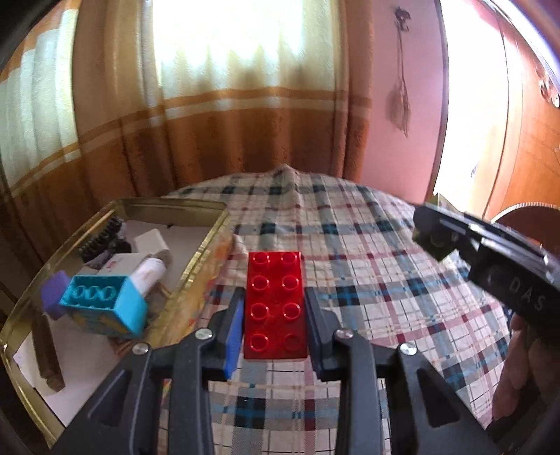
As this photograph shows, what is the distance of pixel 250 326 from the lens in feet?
0.320

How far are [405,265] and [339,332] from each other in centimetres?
18.6

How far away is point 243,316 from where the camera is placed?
10.2 cm

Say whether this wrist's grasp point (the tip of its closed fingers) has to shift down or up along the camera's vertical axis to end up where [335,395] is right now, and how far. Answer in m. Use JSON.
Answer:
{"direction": "down", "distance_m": 0.076}

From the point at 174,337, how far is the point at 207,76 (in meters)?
0.649

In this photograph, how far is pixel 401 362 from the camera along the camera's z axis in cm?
5.8

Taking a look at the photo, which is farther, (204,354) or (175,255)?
(175,255)

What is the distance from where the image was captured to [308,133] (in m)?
0.604

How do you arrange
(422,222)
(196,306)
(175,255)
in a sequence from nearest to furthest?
(422,222) → (196,306) → (175,255)

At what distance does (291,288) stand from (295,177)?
0.967ft

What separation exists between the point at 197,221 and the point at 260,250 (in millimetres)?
90

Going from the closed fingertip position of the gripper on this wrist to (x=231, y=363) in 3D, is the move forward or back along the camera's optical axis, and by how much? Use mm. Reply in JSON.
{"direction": "back", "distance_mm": 60}

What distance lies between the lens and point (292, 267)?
0.388 ft

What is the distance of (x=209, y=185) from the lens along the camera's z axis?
0.377 m

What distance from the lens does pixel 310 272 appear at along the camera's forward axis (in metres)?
0.218

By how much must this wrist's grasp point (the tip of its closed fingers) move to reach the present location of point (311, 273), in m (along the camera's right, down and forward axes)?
(0.039, 0.000, 0.086)

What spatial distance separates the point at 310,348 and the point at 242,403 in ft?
0.280

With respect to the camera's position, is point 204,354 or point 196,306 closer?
point 204,354

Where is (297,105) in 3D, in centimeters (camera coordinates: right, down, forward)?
(7.3, -41.1, 56.2)

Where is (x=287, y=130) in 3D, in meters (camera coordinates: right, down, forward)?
(0.041, -0.331, 0.589)

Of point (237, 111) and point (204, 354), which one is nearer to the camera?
point (204, 354)

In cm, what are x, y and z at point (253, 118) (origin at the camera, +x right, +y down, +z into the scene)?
(-5.9, -35.6, 55.6)

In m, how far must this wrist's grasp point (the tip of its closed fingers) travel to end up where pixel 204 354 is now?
0.067

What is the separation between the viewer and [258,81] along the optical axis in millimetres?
490

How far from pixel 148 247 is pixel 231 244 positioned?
0.098m

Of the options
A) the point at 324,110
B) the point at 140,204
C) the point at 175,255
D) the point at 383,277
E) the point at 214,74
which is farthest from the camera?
the point at 324,110

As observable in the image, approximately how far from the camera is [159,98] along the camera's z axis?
461 millimetres
